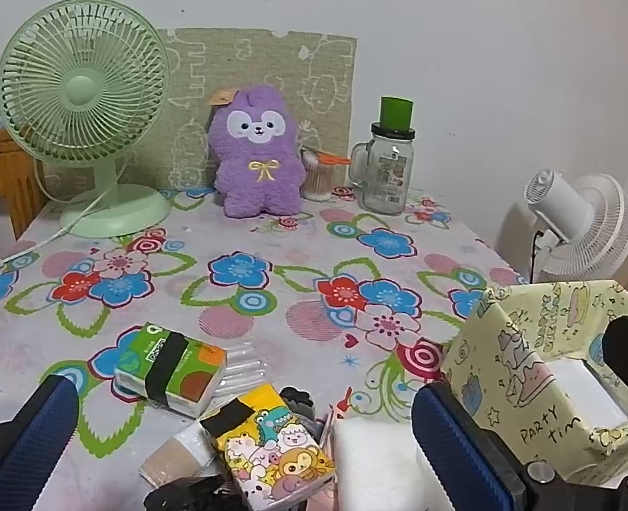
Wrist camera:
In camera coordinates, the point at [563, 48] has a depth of 30.0 in.
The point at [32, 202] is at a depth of 22.8 in.
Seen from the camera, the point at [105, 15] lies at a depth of 14.1 in.
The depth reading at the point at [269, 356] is 13.7 in.
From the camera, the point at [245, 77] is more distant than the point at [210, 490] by 17.1 in.
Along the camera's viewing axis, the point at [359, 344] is 14.8 in out.
